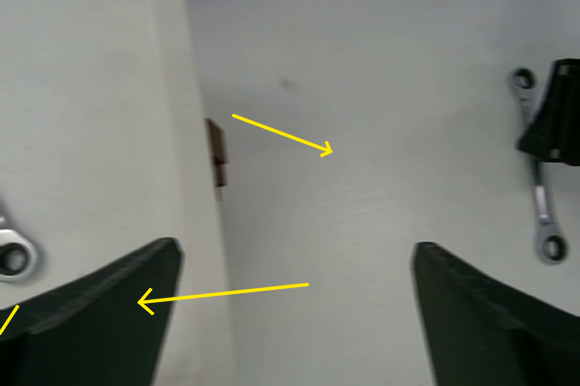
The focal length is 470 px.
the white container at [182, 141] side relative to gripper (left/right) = left
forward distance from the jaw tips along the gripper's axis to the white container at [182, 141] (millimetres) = 73
